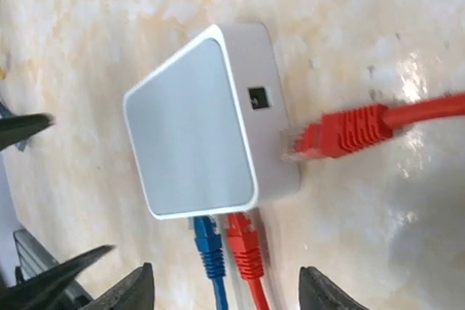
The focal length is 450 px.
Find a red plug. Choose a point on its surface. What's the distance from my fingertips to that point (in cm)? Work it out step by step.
Where the fingertips would meet: at (226, 275), depth ≈ 14.9 cm
Red plug: at (354, 129), depth ≈ 14.2 cm
Forward = object depth - fingertip depth = 14.2 - 14.9 = -0.7 cm
Right of the fingertips ≈ 4.1 cm
Down from the fingertips ≈ -4.7 cm
Total distance = √(forward² + right² + down²) = √((-0.7)² + 4.1² + (-4.7)²) = 6.3 cm
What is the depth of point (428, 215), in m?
0.136
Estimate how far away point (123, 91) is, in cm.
29.0
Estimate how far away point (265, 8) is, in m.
0.169
